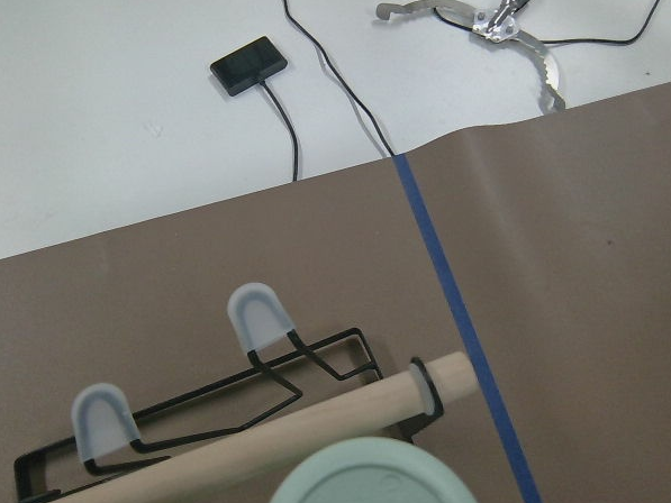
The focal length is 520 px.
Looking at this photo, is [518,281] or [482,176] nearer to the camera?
[518,281]

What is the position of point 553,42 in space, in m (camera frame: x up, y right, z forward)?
(0.235, 0.244, 0.587)

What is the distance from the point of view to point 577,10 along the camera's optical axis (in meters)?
0.599

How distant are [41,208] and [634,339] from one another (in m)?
0.520

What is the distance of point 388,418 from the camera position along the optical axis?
0.162 meters

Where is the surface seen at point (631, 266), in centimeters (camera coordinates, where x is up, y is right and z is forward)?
(-1.1, 20.7, 36.5)

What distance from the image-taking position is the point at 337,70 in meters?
0.572

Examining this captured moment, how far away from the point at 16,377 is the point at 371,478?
0.314 m

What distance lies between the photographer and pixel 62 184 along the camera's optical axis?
51.8 centimetres

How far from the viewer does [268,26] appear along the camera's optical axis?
59.4 cm

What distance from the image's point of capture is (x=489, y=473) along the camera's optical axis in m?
0.317

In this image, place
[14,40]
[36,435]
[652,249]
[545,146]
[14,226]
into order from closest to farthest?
[36,435], [652,249], [545,146], [14,226], [14,40]

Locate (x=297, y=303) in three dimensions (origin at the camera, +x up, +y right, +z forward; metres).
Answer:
(-0.037, -0.027, 0.366)

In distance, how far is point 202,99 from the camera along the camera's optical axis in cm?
55.7

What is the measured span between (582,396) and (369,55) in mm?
414

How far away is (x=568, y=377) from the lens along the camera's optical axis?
33.7 centimetres

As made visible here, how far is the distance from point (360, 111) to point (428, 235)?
0.721 feet

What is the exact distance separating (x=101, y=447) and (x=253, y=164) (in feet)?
1.246

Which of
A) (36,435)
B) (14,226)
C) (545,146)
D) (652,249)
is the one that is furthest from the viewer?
(14,226)

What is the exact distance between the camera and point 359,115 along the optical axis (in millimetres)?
549

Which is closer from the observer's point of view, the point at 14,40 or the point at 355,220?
the point at 355,220

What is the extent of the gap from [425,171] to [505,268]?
9.6 centimetres

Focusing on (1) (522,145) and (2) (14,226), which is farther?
(2) (14,226)
